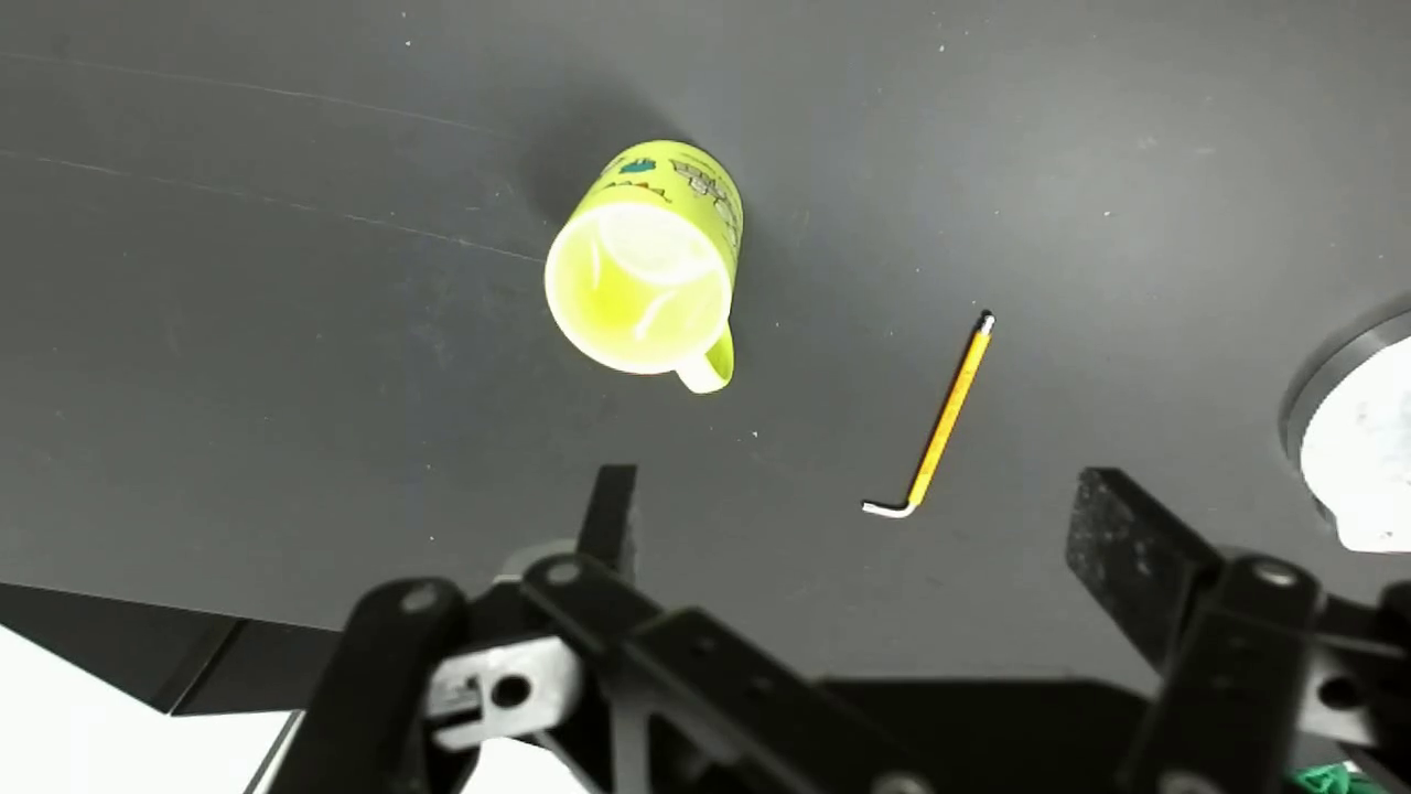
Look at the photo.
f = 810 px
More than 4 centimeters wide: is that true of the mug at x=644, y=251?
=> Yes
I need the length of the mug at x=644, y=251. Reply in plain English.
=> Roughly 12.2 centimeters.
